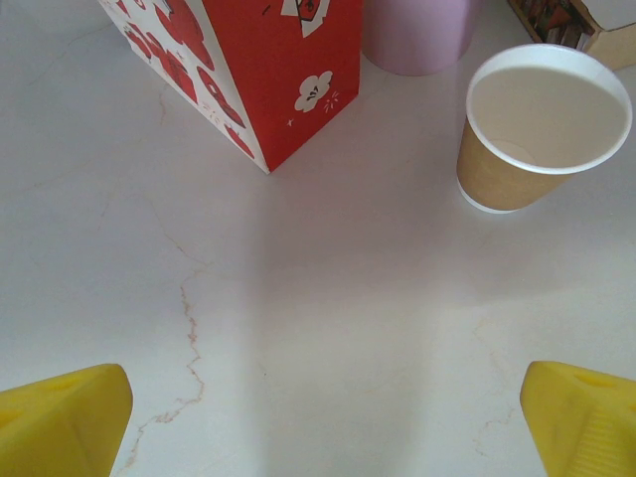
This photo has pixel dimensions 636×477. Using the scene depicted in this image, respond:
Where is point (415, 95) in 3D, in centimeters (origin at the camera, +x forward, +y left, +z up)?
(33.8, -8.4, 12.3)

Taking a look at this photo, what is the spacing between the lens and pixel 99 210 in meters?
0.334

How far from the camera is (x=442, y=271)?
286 millimetres

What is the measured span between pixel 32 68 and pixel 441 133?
411 millimetres

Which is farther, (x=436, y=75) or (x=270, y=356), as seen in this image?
(x=436, y=75)

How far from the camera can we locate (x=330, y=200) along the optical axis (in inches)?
12.37

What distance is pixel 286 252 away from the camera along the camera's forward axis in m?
0.304

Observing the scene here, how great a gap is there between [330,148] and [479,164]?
5.08 inches

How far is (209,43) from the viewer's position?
20.6cm

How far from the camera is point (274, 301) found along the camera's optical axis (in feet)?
0.959

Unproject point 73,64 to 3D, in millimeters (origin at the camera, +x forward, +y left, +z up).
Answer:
(392, 249, 176)

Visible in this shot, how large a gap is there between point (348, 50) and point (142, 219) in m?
0.212

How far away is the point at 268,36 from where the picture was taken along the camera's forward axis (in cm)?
21.5

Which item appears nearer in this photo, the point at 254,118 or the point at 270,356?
the point at 254,118

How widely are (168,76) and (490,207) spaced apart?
0.970 feet

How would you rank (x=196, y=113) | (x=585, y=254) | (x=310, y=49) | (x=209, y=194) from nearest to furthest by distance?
(x=310, y=49), (x=585, y=254), (x=209, y=194), (x=196, y=113)

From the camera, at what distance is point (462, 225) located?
0.296 meters
